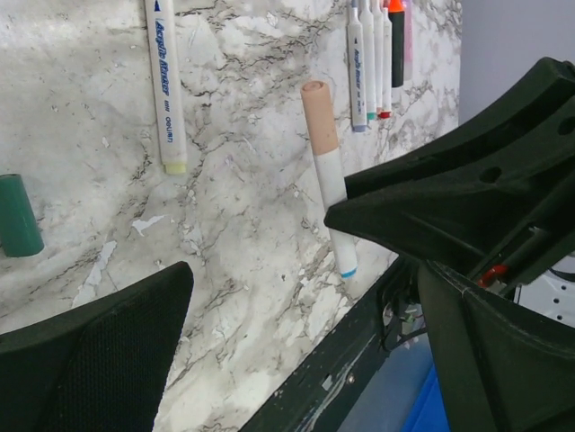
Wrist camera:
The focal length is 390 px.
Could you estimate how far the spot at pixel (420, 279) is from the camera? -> 14.2 cm
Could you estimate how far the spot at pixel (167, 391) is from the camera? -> 23.1 cm
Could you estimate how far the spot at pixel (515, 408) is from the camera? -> 7.4 cm
